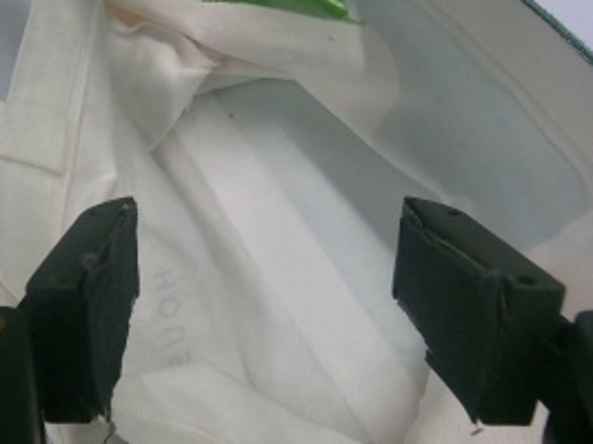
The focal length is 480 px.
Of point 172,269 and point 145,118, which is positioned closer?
point 172,269

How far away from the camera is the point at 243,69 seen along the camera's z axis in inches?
10.55

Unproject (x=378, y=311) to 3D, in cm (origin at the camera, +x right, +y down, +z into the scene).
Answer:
(4.0, 4.5, 25.5)

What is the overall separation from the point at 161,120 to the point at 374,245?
134 millimetres

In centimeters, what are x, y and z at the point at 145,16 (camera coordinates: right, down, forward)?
(-8.3, -11.3, 25.2)

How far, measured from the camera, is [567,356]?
0.235 ft

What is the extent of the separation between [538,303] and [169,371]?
13.4 centimetres

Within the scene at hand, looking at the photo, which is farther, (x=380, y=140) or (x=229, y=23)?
(x=380, y=140)

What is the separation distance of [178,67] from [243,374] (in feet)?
0.518

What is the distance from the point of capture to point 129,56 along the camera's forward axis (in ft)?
0.839

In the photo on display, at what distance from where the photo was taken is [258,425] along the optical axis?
0.541 ft

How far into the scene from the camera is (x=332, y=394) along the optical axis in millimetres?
233

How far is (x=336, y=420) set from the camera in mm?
227

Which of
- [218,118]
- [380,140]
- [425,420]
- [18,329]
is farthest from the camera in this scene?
[218,118]

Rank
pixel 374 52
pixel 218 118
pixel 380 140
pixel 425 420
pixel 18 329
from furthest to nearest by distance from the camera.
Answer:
pixel 218 118, pixel 380 140, pixel 374 52, pixel 425 420, pixel 18 329

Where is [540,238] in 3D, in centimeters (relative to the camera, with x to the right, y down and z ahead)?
(10.4, 0.7, 22.5)

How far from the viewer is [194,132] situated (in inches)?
11.68

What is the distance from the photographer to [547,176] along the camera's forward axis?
20.6cm

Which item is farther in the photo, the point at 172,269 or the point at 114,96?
the point at 114,96

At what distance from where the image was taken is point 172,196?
228 mm
